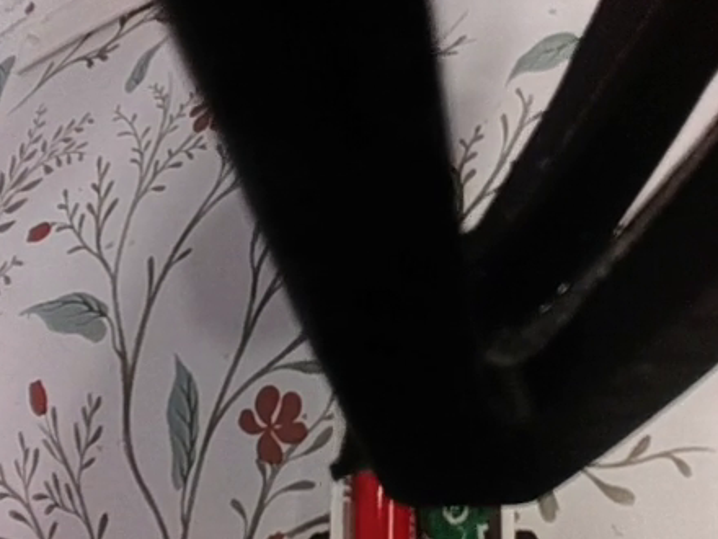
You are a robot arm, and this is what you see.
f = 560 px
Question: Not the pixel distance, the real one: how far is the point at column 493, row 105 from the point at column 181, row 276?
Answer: Approximately 0.088 metres.

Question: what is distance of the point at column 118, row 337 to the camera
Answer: About 0.128 metres.

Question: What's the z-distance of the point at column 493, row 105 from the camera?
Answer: Somewhere near 0.133 metres.

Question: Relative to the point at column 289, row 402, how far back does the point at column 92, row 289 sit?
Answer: 0.021 metres.

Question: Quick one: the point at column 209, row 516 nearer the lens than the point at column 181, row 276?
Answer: Yes.

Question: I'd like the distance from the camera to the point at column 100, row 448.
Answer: Around 0.118 metres.

